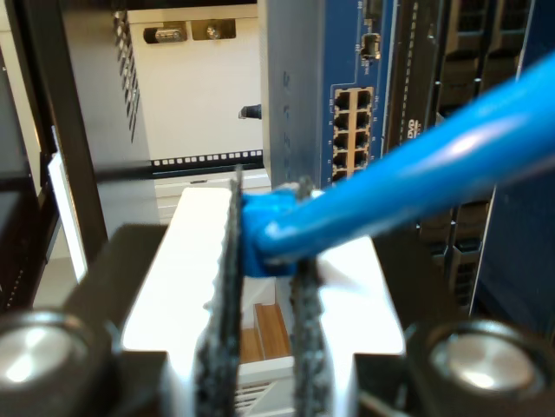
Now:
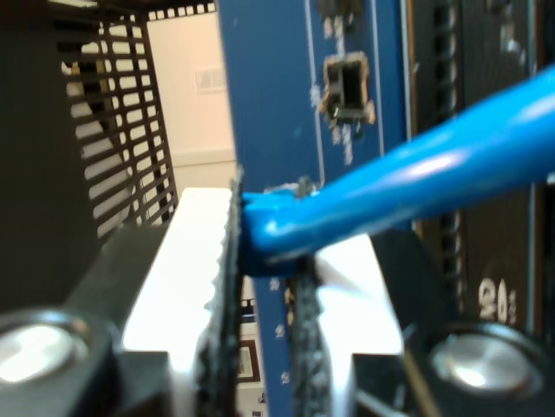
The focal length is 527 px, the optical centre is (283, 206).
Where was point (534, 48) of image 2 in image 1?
[437, 36]
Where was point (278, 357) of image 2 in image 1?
[327, 155]
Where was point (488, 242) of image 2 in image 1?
[414, 105]
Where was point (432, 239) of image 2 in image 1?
[396, 104]
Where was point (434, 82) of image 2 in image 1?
[403, 46]
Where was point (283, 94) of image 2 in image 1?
[344, 45]
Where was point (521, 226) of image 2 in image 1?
[426, 99]
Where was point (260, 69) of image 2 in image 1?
[337, 35]
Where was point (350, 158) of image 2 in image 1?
[367, 72]
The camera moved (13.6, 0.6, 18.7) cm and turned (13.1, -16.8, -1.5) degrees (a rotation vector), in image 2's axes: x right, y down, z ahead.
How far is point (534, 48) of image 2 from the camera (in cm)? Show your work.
In image 1: (437, 36)
Lens distortion: small
With the camera's turn undone = (437, 36) rotated by (-13.1, 16.8, 1.5) degrees = (617, 155)
Parallax in y = 155 − 48 = 107 px
Pixels from centre = 155 − 206 = -51 px
Depth = (focal length × move down − pixels from centre × move ahead) / parallax = (527 × 0.6 − (-51) × 18.7) / 107 = (316.2 − (-953.7)) / 107 = 1269.9 / 107 = 11.9 cm
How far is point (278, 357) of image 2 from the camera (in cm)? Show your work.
In image 1: (327, 155)
Lens distortion: small
With the camera's turn undone = (327, 155) rotated by (-13.1, 16.8, 1.5) degrees = (492, 281)
Parallax in x = 492 − 278 = 214 px
Pixels from centre = 492 − 283 = 209 px
Depth = (focal length × move right − pixels from centre × move ahead) / parallax = (527 × 13.6 − 209 × 18.7) / 214 = (7167.2 − 3908.3) / 214 = 3258.9 / 214 = 15.2 cm
